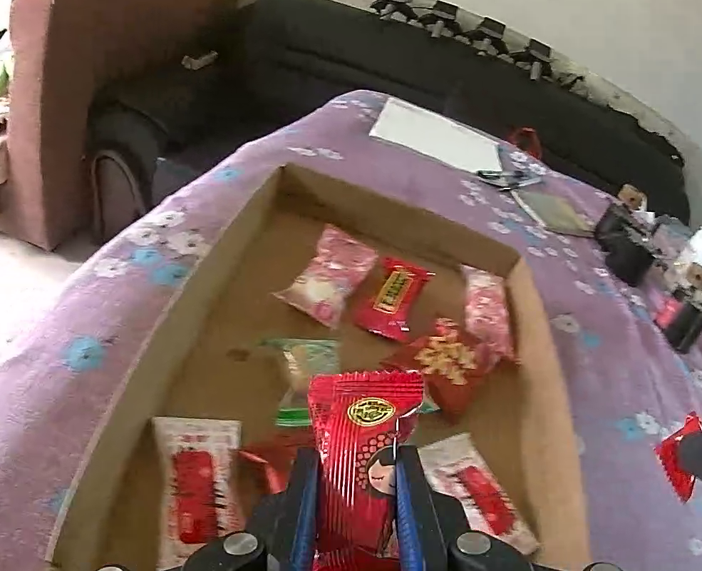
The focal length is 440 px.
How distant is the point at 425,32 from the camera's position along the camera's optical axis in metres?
1.389

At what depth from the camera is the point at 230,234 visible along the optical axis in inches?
9.75

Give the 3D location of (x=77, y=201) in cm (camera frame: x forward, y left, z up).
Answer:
(121.0, 87.9, 29.9)

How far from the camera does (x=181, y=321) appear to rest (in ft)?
0.652

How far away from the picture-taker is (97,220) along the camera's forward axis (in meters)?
1.283

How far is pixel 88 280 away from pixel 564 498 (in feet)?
0.936

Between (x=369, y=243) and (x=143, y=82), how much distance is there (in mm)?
1201

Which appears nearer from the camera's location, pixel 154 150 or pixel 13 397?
pixel 13 397

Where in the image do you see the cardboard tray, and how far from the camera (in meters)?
(548,377), 0.243 meters

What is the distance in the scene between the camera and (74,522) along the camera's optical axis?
10.9 centimetres

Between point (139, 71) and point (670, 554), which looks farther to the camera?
point (139, 71)

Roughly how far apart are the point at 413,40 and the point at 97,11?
3.360 feet

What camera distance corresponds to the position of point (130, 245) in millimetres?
254

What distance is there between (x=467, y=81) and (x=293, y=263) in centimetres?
135.9

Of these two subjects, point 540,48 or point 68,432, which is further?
point 540,48

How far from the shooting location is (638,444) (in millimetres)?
265

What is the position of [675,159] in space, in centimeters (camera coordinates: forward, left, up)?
(137.8, -129.8, 56.4)

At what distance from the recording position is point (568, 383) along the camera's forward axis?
29.0 centimetres
